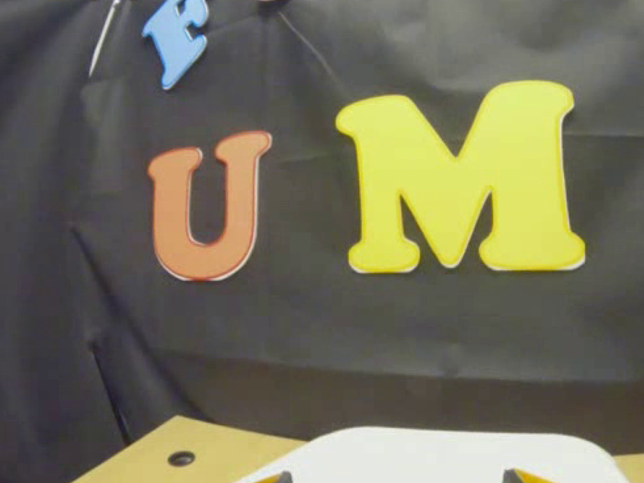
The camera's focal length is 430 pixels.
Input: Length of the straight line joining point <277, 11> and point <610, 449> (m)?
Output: 1.094 metres
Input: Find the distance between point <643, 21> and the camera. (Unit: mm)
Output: 406 millimetres
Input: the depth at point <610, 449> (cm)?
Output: 46.7 centimetres
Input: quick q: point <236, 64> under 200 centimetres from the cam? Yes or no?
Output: yes
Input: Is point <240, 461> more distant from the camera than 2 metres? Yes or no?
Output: no
